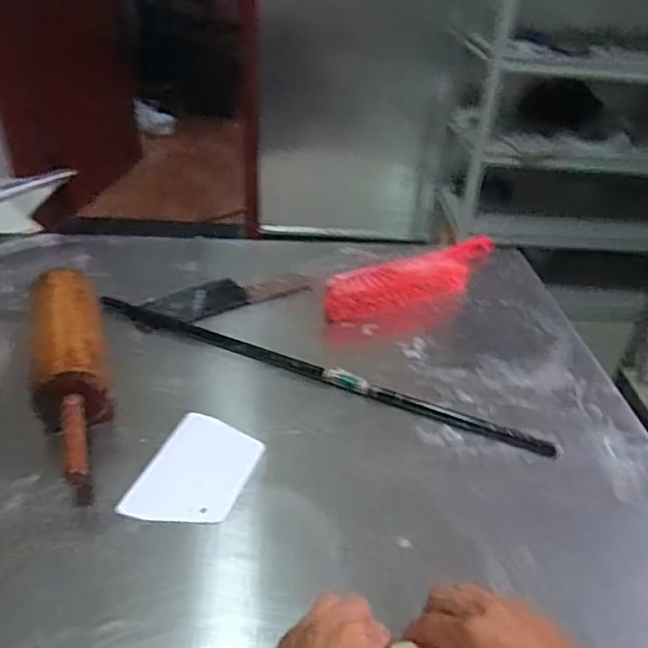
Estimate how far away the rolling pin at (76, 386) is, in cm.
70.9
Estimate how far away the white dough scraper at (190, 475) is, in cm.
64.6
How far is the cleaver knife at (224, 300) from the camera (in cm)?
92.5
